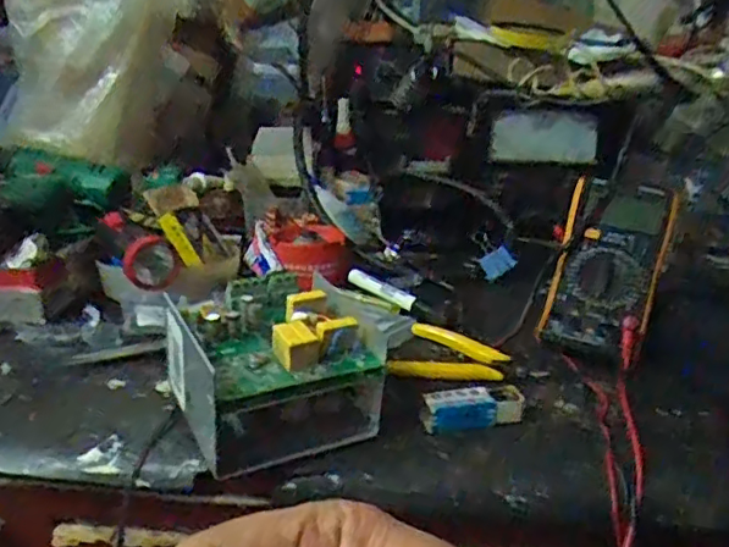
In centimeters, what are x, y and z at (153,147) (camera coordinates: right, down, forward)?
(-24.8, -14.9, 82.5)

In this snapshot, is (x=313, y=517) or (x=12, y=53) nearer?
(x=313, y=517)

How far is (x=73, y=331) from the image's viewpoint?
1.911 feet

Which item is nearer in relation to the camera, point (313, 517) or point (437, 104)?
point (313, 517)

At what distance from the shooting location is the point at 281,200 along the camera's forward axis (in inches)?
31.94

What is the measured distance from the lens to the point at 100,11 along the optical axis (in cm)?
75.7

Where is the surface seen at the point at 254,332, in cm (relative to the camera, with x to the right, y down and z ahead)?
(-7.1, 3.8, 45.0)

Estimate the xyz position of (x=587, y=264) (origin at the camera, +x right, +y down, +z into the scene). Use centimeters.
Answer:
(18.8, -0.8, 58.3)

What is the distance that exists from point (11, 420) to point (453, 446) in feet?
0.982

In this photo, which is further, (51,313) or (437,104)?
(437,104)

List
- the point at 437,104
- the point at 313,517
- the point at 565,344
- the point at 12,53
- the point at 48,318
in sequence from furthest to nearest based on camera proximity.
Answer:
the point at 437,104
the point at 12,53
the point at 48,318
the point at 565,344
the point at 313,517

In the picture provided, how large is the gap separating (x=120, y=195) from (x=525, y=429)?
0.485m

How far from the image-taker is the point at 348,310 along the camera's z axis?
62.5 centimetres

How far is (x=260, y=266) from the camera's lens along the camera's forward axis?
70.0 cm

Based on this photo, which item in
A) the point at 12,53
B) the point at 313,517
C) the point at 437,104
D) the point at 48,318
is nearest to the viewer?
the point at 313,517

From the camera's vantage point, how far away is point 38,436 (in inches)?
18.20

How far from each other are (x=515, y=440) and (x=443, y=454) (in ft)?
0.171

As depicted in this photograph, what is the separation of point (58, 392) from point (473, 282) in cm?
38.8

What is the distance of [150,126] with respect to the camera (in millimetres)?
822

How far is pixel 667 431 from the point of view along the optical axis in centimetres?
46.2

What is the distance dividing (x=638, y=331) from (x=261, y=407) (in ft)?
0.954

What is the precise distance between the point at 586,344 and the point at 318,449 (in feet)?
0.770

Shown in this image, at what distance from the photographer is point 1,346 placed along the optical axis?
572 millimetres
